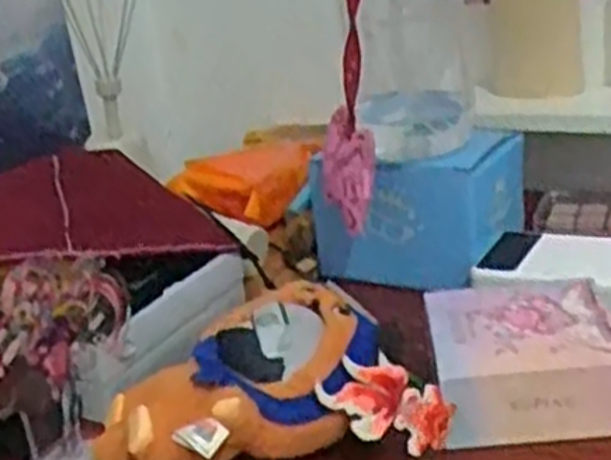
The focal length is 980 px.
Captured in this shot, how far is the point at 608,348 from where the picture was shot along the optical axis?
48.1 centimetres

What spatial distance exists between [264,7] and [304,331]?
603 millimetres

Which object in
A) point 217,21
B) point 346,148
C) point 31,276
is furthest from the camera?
point 217,21

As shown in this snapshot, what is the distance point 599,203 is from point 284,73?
17.27 inches

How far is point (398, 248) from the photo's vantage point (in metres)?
0.635

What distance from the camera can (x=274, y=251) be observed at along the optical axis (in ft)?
2.221

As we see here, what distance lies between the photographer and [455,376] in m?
0.471

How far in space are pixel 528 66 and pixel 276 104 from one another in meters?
0.357

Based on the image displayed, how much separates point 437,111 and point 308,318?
0.201m

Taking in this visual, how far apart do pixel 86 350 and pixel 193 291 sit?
0.092 metres

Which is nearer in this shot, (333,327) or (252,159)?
(333,327)

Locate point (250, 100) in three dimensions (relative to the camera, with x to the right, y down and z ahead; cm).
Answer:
(-5.8, -13.6, 103.1)

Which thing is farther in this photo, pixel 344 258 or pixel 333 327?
pixel 344 258

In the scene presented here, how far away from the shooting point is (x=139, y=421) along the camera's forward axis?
45.2 centimetres

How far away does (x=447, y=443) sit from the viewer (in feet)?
1.550

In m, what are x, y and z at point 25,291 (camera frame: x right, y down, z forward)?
(-0.130, 0.029, 0.457)

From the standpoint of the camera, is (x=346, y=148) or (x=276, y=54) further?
(x=276, y=54)

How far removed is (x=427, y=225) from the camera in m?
0.618

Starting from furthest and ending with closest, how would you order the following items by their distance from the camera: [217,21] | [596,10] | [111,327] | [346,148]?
[217,21]
[596,10]
[346,148]
[111,327]

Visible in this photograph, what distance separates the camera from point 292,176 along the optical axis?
734 millimetres

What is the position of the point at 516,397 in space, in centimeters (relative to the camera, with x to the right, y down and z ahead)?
(10.0, 8.0, 47.4)

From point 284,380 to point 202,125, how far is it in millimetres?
573

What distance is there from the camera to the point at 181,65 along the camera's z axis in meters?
0.960
